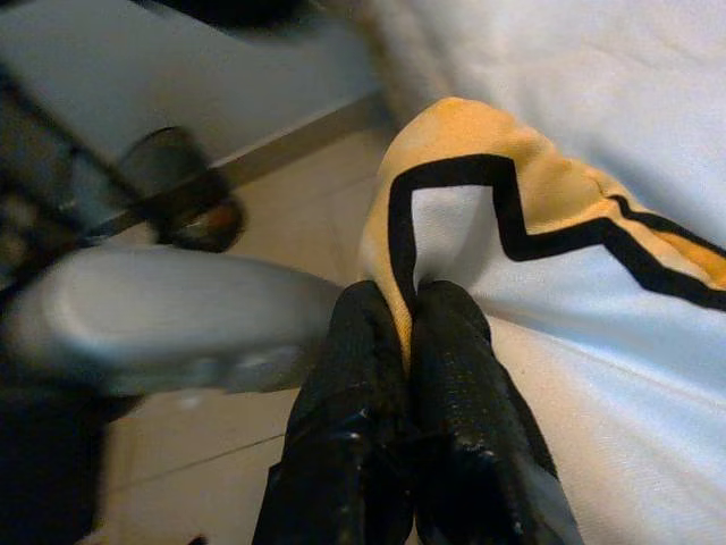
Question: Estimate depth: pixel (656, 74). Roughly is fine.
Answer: I'd estimate 0.22m.

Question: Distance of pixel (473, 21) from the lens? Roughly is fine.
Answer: Its depth is about 0.34m.

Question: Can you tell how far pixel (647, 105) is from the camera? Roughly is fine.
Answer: Looks like 0.21m.

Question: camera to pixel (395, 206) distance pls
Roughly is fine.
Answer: About 0.09m from the camera.

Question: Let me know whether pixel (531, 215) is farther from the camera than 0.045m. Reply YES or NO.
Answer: YES

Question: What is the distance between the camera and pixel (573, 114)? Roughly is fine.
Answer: Around 0.24m.

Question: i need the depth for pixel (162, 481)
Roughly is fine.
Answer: Approximately 0.91m.

